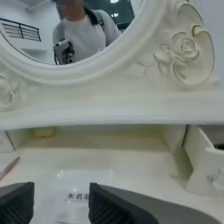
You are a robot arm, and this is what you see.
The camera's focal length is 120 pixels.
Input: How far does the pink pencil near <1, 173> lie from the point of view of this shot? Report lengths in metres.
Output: 0.163 m.
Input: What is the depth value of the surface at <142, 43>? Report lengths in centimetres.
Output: 25.3 cm.
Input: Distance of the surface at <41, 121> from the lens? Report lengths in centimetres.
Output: 20.8 cm.
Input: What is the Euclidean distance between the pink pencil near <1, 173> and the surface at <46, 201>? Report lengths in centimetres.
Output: 13.4 cm.
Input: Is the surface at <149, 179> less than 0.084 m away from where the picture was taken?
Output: No.
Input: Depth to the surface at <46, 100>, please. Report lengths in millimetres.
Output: 303 mm.
